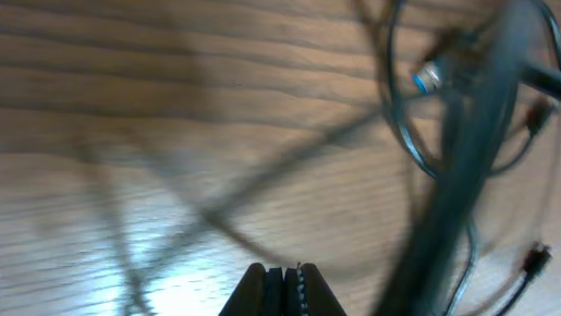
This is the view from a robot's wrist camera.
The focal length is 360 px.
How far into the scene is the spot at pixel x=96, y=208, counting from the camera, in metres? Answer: 0.132 metres
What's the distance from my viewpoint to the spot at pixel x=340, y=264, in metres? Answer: 0.184 metres
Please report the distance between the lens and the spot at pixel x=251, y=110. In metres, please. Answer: 0.154 metres
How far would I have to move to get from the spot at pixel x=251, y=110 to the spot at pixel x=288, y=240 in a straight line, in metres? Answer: 0.064 metres
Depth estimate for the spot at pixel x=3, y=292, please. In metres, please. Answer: 0.122 metres
